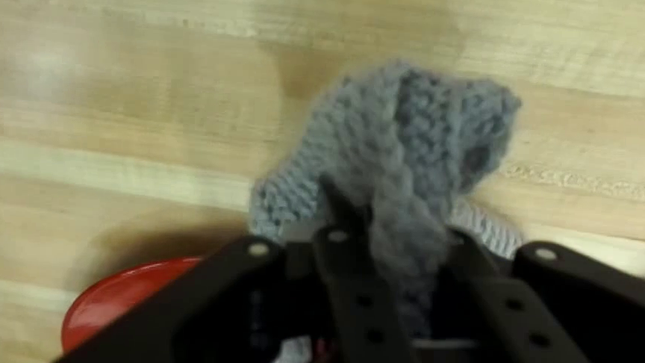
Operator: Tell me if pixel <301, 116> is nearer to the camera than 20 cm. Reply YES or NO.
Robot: NO
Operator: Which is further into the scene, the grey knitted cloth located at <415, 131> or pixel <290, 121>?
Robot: pixel <290, 121>
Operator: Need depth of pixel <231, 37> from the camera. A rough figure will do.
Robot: 22 cm
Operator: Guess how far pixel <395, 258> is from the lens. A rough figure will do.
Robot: 13 cm
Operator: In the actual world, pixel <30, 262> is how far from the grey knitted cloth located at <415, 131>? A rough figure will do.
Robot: 30 cm
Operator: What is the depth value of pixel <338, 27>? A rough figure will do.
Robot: 22 cm
